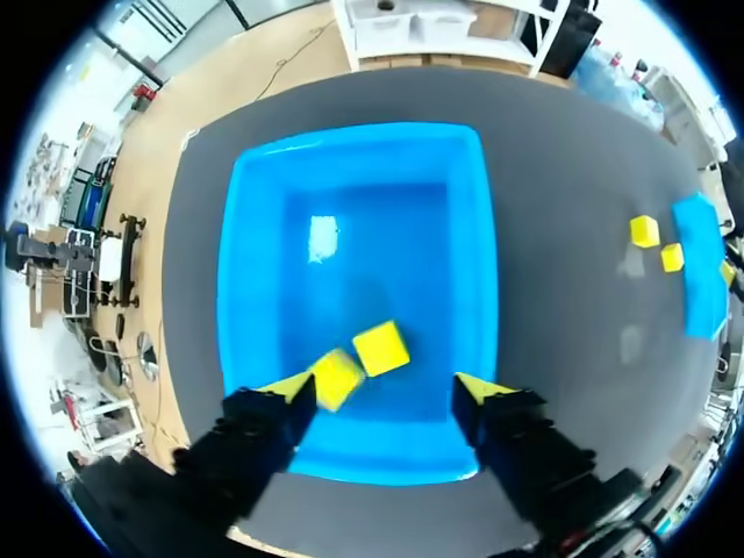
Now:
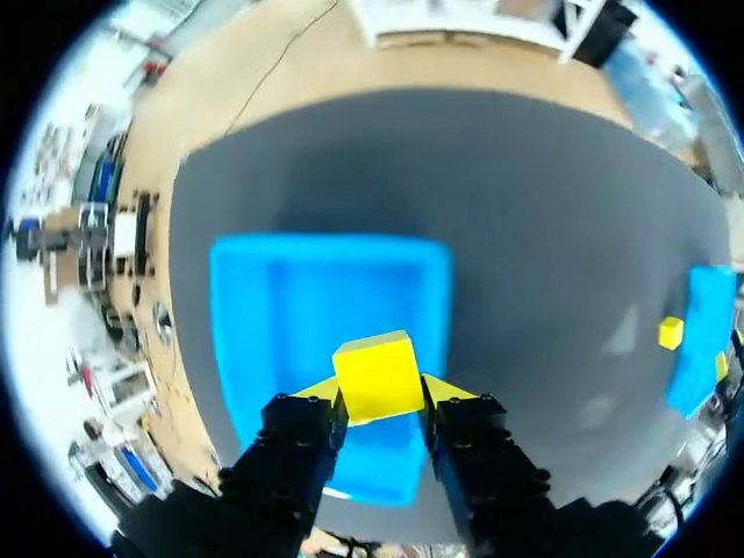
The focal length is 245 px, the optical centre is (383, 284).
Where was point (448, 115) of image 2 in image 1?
[445, 86]
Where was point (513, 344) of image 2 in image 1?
[541, 260]
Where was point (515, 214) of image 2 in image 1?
[513, 149]
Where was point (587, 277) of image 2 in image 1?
[586, 200]
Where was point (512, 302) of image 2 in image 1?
[530, 219]
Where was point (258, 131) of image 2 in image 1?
[276, 103]
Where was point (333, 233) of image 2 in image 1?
hidden
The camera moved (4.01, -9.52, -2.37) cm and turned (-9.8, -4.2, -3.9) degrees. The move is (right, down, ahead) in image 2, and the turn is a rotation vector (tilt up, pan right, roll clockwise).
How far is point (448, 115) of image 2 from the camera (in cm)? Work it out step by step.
In image 1: (445, 86)
Lens distortion: too large to triangulate
Depth by eye ≈ 18.0 cm
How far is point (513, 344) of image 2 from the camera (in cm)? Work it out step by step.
In image 1: (541, 260)
Lens distortion: too large to triangulate
Depth by eye ≈ 19.2 cm
